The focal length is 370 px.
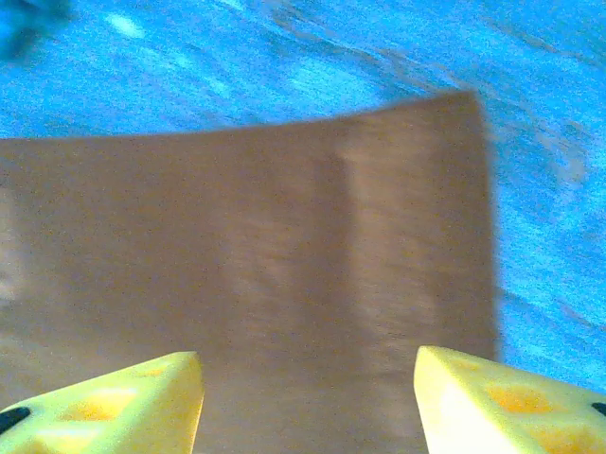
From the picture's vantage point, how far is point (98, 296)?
0.251 metres

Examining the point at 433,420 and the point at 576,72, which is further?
the point at 576,72

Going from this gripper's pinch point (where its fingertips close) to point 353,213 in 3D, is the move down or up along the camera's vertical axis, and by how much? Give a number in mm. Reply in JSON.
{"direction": "up", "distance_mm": 43}

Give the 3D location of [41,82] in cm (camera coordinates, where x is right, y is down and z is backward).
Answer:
(-20.7, -11.4, -28.7)

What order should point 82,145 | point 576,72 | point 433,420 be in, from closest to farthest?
1. point 433,420
2. point 576,72
3. point 82,145

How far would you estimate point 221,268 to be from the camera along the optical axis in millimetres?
221

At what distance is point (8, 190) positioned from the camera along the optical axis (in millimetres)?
255

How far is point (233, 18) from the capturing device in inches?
9.16

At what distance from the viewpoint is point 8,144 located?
250 millimetres

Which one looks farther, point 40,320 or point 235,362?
point 40,320

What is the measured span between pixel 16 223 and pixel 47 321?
2.88 inches

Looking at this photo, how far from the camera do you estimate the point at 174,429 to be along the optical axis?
0.077m

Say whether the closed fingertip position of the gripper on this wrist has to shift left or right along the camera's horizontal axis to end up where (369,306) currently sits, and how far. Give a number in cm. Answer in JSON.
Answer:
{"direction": "right", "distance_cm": 3.5}

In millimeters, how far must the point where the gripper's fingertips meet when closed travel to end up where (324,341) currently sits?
117

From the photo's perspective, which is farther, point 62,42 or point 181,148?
point 62,42

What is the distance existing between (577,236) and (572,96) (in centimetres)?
6.8

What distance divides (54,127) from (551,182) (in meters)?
0.338

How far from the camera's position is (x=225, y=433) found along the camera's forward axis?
0.724ft

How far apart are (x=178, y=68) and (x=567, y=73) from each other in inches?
8.87

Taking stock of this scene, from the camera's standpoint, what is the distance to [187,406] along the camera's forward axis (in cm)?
8.5

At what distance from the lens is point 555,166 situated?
0.179 m

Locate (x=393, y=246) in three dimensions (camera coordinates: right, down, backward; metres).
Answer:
(0.048, 0.010, -0.199)

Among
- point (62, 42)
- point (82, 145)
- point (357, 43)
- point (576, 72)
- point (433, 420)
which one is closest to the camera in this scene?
point (433, 420)

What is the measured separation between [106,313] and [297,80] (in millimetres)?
198

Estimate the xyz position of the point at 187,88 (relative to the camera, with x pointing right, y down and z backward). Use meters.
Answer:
(-0.078, -0.093, -0.245)

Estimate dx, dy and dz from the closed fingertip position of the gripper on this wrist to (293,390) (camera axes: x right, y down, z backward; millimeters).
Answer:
(-8, 58, -118)

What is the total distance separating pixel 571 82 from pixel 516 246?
83 mm
